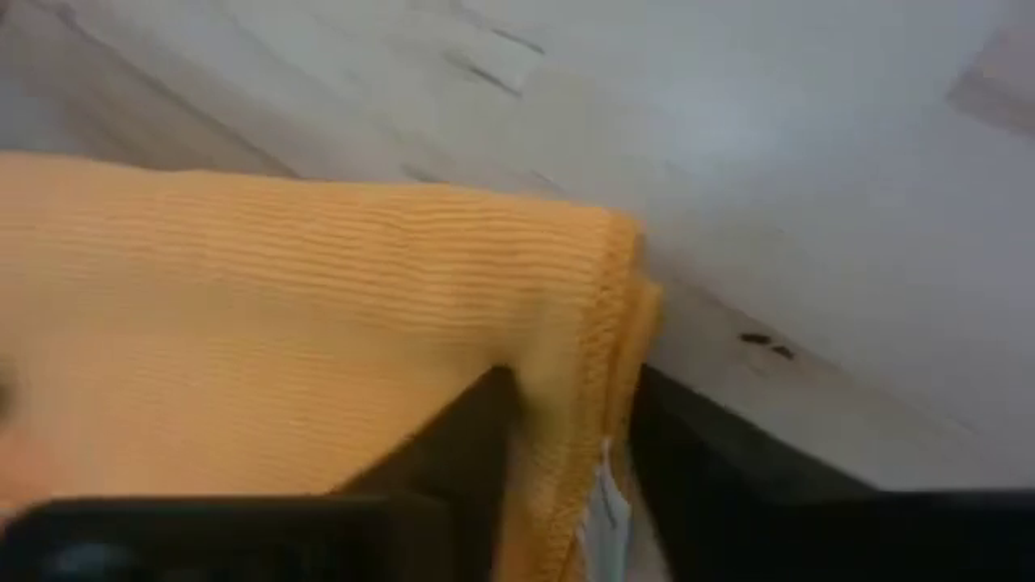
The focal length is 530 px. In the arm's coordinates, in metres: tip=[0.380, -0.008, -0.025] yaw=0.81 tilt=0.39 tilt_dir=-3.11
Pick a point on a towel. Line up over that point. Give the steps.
Towel: pixel (600, 324)
Where the gripper would land: (569, 382)
Gap right in the picture ≈ 0.009 m
Gap up in the picture ≈ 0.015 m
Picture right, in the arm's axes = (cos(yaw), sin(yaw)) = (cos(0.81), sin(0.81)) = (0.689, 0.724)
Picture up, in the arm's axes = (-sin(yaw), cos(yaw)) = (-0.724, 0.689)
Move = gap right × picture right + gap up × picture up = 0.009 × (0.689, 0.724) + 0.015 × (-0.724, 0.689) = (-0.005, 0.017) m
Target = tip + move = (0.380, -0.008) + (-0.005, 0.017) = (0.375, 0.009) m
Length of the move = √((-0.005)² + 0.017²) = 0.018 m
Lined up already (within 0.02 m)? 0.018 < 0.02, so yes
